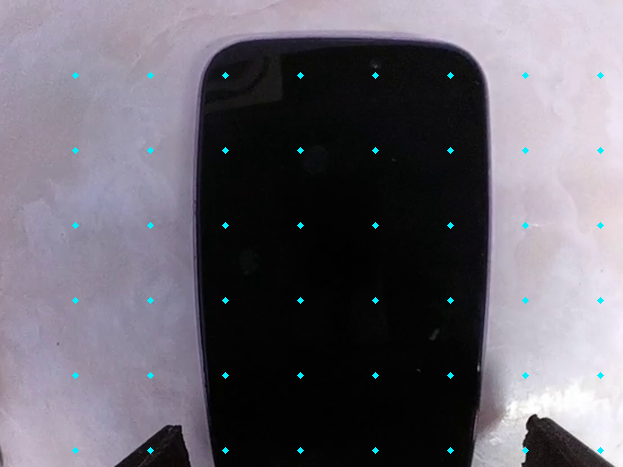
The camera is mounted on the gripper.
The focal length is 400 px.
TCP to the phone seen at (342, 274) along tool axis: 0.022 metres
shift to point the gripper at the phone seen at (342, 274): 0.003 metres left, then 0.040 metres up
